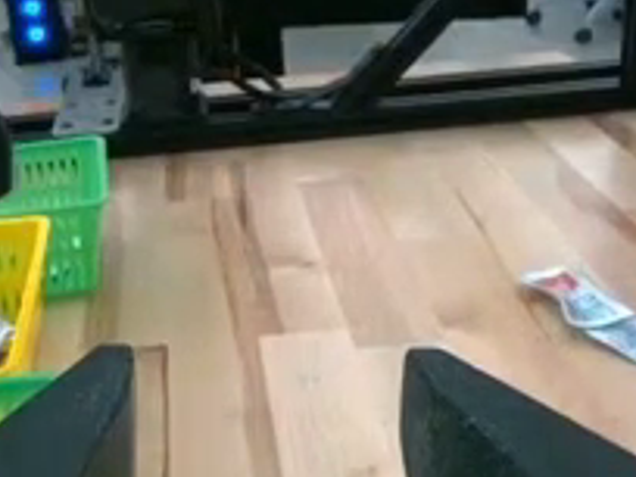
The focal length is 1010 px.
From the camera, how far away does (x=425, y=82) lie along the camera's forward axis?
84.0 cm

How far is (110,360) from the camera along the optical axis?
98 mm

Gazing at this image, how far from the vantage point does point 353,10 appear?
42.49 inches

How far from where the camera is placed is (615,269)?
0.599 metres

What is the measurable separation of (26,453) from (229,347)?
0.460 m

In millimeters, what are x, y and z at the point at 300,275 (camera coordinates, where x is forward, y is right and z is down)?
(603, -12, 22)

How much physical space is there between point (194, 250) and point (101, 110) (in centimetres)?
23.9

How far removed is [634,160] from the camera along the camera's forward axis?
0.745m

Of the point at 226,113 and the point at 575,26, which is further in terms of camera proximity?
the point at 575,26

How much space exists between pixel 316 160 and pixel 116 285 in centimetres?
22.9

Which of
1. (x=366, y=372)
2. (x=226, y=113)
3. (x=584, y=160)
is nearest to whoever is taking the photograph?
(x=366, y=372)

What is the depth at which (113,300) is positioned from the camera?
0.579 meters

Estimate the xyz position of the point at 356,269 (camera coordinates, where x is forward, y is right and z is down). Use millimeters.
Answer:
(608, 21, 18)

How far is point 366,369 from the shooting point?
512 mm

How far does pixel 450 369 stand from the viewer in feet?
0.336

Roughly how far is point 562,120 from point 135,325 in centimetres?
42.2

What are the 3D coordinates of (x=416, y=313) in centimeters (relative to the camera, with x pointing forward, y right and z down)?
(55.9, 5.1, 4.0)

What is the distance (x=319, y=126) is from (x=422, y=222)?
7.32 inches

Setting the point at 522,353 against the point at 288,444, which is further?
the point at 522,353

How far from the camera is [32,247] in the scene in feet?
1.785

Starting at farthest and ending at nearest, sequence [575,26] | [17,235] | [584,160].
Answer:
[575,26]
[584,160]
[17,235]

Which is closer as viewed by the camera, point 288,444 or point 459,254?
point 288,444

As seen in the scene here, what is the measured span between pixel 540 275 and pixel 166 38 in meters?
0.362
